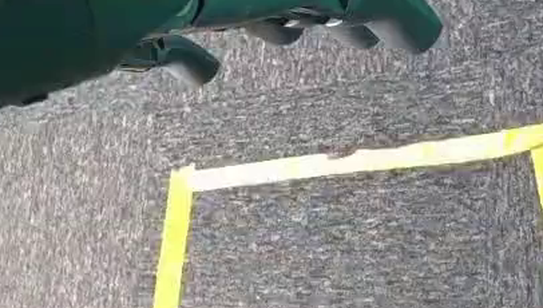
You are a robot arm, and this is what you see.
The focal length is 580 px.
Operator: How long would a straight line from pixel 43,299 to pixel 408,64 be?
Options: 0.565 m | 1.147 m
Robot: 0.565 m
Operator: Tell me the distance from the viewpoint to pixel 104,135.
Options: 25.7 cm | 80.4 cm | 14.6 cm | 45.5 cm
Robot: 80.4 cm
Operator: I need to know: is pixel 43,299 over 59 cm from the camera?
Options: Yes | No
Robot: Yes
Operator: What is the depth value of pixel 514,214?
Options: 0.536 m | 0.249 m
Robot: 0.536 m
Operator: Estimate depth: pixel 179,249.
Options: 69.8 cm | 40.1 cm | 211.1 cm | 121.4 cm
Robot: 69.8 cm
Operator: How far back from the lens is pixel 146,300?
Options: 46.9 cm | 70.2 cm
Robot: 70.2 cm
